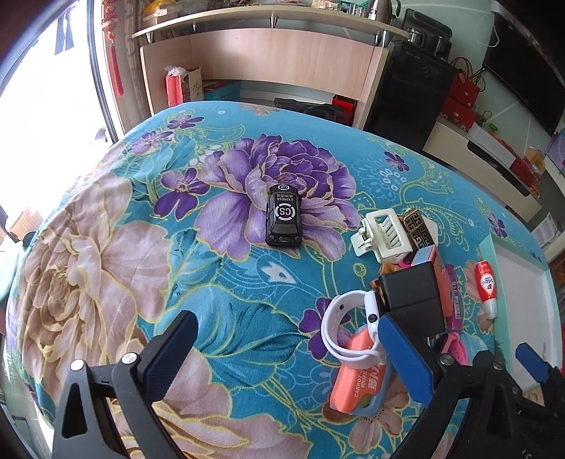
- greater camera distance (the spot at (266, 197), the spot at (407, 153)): the spot at (407, 153)
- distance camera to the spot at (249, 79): 1096 mm
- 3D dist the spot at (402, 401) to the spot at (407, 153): 369 mm
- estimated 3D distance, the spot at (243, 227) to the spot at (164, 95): 1372 mm
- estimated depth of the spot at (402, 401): 127 mm
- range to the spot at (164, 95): 926 mm
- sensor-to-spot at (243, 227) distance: 202 mm
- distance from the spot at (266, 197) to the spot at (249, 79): 1396 mm
